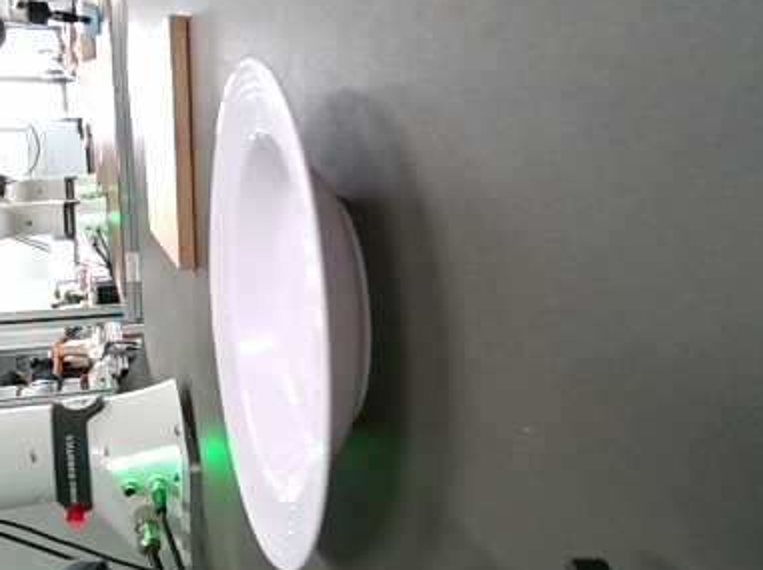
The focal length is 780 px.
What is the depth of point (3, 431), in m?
0.833
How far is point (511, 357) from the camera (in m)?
0.204
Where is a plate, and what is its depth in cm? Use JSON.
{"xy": [289, 311], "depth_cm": 37.7}
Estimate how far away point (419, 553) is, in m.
0.268
